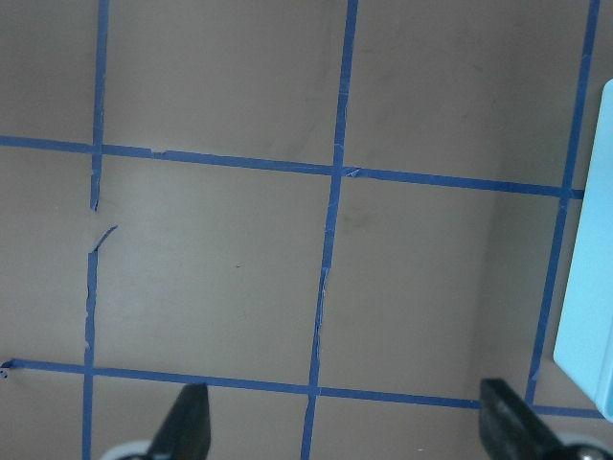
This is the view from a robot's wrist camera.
Q1. Need the closer of pixel (503,391) and pixel (41,326) to the camera. Tell me briefly.
A1. Going with pixel (503,391).

Q2. what is distance of pixel (496,283) to the camera
No need to be exact. Tell me briefly.
A2. 471 mm or so.

Q3. If you stretched a string from pixel (32,445) straight to pixel (41,326), how long would it be? No need to be exact. Tell me briefly.
A3. roughly 143 mm

Q4. From the camera, how far is pixel (23,360)? No need to be exact. Answer in a sentence.
A4. It's roughly 484 mm from the lens.

